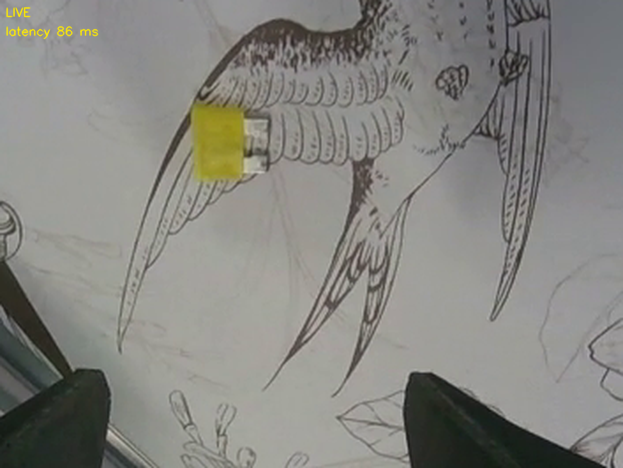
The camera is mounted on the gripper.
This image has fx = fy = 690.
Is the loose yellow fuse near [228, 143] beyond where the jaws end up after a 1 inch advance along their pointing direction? Yes
